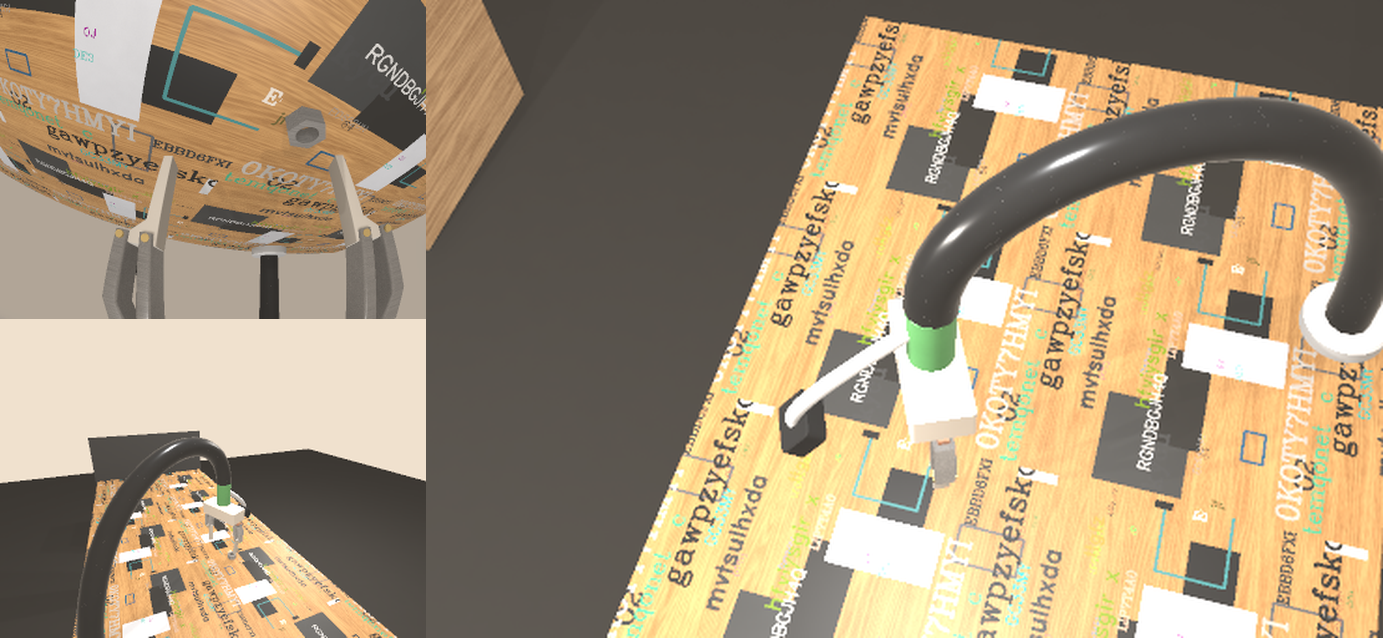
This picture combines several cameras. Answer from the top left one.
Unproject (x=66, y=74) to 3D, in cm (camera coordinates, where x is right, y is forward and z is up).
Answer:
(-11.1, 12.1, 5.8)

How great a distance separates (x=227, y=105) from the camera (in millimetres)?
132

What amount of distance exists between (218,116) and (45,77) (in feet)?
0.48

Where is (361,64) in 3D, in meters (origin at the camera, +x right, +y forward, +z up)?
(0.087, 0.091, 0.054)

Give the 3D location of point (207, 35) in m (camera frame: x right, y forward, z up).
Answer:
(-0.004, 0.094, 0.063)

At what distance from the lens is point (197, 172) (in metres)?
0.21

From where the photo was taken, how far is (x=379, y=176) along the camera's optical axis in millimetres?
187

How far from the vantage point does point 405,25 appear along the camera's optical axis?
62mm

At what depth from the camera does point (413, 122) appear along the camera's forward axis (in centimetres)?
11.7

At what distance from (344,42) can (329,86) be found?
0.03 metres

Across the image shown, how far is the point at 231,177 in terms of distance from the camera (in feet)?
0.68

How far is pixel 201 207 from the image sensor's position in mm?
282

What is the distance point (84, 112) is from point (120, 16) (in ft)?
0.31

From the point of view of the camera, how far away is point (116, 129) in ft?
0.54

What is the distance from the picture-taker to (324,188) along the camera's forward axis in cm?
21.4

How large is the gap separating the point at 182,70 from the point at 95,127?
10.6 centimetres
